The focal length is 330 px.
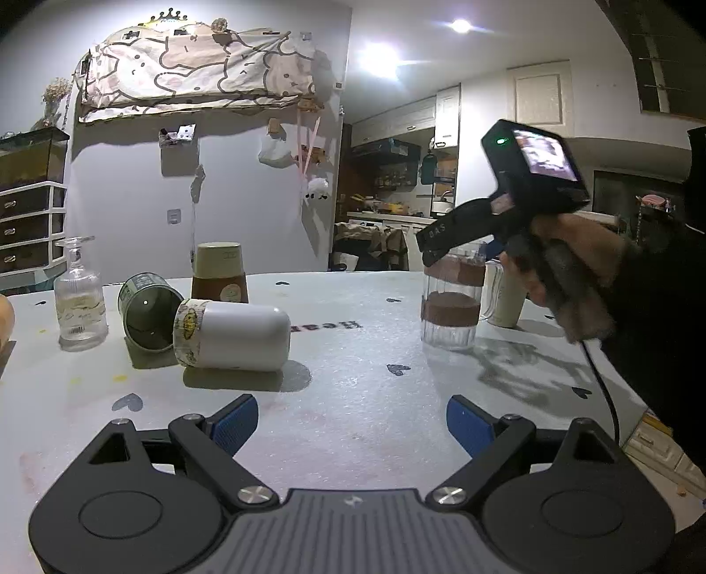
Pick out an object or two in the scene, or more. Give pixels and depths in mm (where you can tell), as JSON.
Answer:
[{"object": "white cup", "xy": [233, 333], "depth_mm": 264}, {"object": "glass bottle", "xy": [80, 298]}, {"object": "green can", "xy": [147, 311], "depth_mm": 297}, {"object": "brown paper cup", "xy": [219, 274], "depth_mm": 357}]

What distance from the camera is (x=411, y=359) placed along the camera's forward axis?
0.354 m

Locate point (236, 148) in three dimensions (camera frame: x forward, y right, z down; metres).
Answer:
(1.090, -0.446, -0.673)

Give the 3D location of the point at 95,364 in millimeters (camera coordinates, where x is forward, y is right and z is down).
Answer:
(262, -264, 44)

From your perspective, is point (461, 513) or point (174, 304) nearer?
point (461, 513)

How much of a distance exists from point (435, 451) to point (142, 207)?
1.266m

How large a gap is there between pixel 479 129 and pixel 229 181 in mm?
1616

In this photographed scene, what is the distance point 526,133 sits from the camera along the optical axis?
0.645 feet

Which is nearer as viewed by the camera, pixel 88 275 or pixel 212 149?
pixel 88 275

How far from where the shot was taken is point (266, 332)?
27.1 cm

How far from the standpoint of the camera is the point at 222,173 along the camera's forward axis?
3.624 ft

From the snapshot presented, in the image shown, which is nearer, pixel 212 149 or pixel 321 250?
pixel 212 149

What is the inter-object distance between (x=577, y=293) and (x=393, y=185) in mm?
3504

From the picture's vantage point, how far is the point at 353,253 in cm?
153.6

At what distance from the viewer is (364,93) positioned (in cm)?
229.6

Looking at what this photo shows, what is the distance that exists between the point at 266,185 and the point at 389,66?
4.669 ft

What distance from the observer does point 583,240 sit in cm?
19.3

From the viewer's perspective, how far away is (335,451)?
0.666 ft
